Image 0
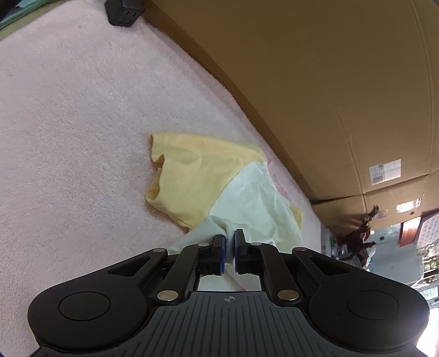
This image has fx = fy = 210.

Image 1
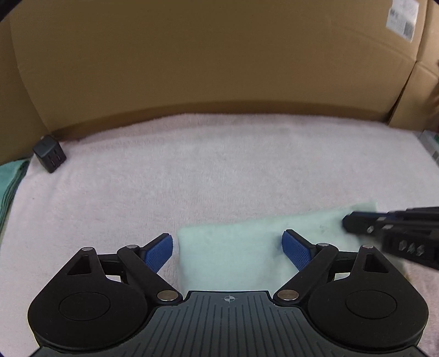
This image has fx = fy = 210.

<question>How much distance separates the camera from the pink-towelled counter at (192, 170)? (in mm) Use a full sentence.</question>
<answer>Along the camera's viewing axis, the pink-towelled counter at (192, 170) is 235 millimetres out.</answer>
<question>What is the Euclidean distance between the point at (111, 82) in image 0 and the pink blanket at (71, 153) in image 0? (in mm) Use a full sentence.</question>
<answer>The actual distance between the point at (111, 82) in image 0 and the pink blanket at (71, 153) in image 0 is close to 95 millimetres.</answer>
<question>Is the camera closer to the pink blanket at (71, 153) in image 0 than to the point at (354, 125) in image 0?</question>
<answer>Yes.</answer>
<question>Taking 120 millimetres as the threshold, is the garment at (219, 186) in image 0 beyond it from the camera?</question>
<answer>Yes.</answer>
